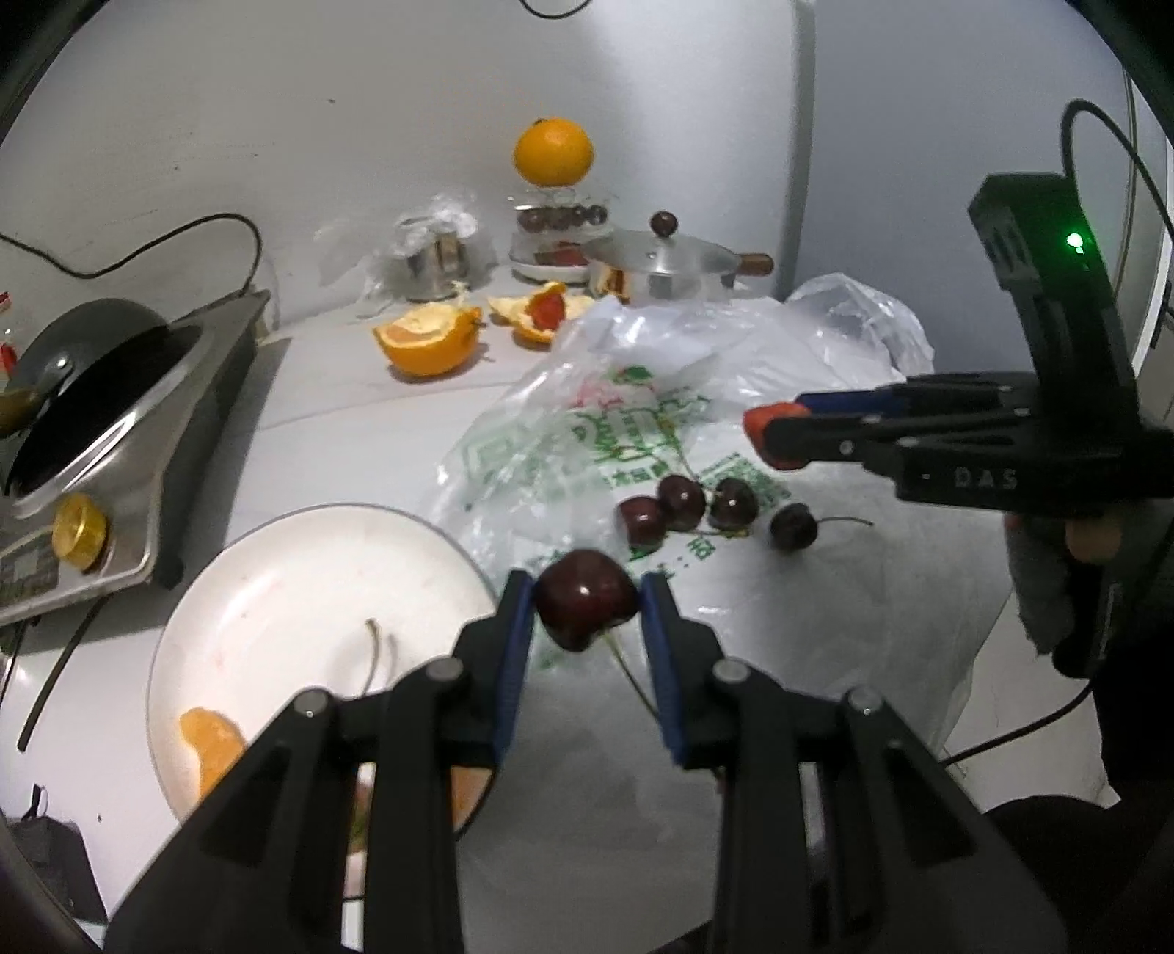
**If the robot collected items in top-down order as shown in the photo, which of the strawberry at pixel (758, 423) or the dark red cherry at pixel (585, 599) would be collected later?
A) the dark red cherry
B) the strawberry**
A

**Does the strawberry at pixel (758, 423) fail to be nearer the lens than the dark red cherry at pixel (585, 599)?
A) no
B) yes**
B

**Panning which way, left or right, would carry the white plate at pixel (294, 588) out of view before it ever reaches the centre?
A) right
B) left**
A

